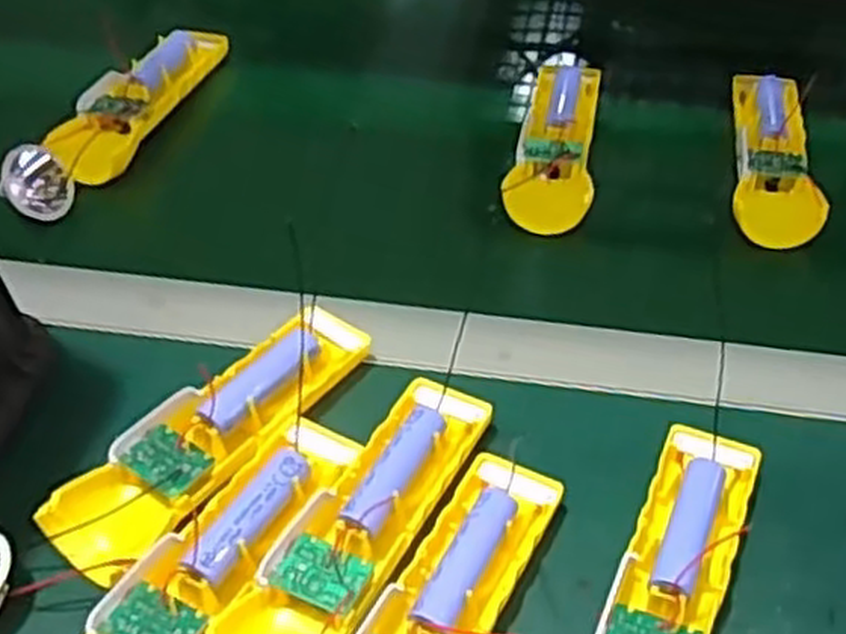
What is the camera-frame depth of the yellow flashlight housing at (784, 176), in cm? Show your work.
Edge pixels: (780, 77), (780, 252)
True size across the view ≈ 11.0 cm
Size in pixels = 252 - 77 = 175 px
Focal length ≈ 930 px
Depth = focal length · true size / size in pixels = 930 · 11.0 / 175 = 58.5 cm
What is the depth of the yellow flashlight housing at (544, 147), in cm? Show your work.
Edge pixels: (589, 66), (532, 235)
True size across the view ≈ 11.4 cm
Size in pixels = √((589 - 532)² + (235 - 66)²) = 178 px
Depth = focal length · true size / size in pixels = 930 · 11.4 / 178 = 59.6 cm
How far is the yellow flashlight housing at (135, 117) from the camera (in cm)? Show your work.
Edge pixels: (217, 33), (78, 187)
True size across the view ≈ 14.0 cm
Size in pixels = √((217 - 78)² + (187 - 33)²) = 207 px
Depth = focal length · true size / size in pixels = 930 · 14.0 / 207 = 62.9 cm
